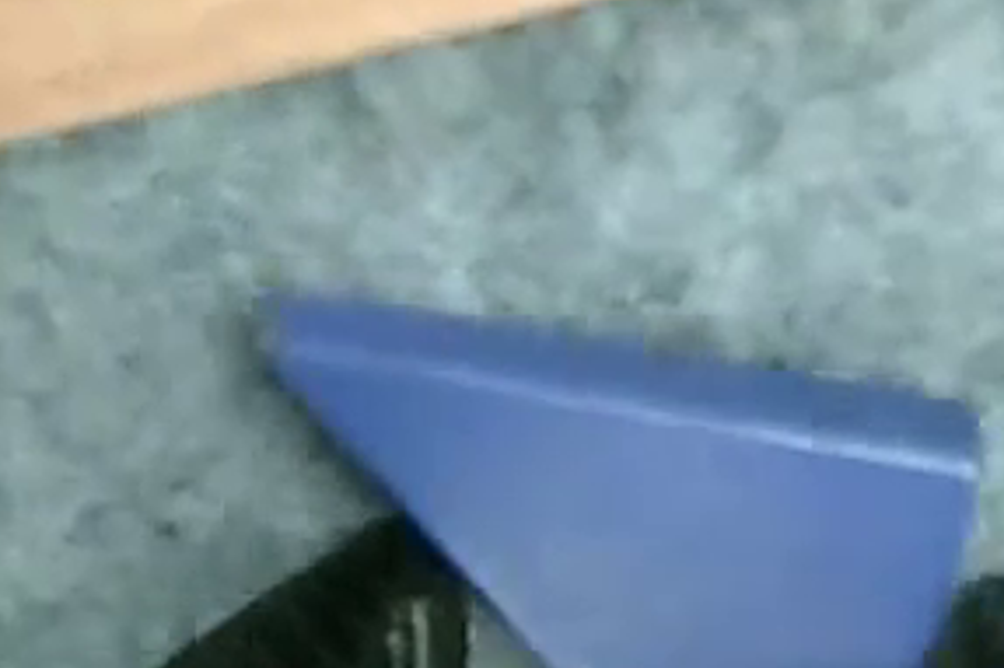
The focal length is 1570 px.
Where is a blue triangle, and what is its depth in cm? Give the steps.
Location: (722, 547)
Opposite edges: (528, 646), (827, 383)
Size in the image = √((827 − 528)² + (646 − 383)²) = 398 px
Actual size ≈ 2.5 cm
Depth = focal length × actual size / size in the image = 1570 × 2.5 / 398 = 9.9 cm
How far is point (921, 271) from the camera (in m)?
0.096
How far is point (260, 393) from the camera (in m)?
0.102
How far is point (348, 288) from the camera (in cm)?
9.9
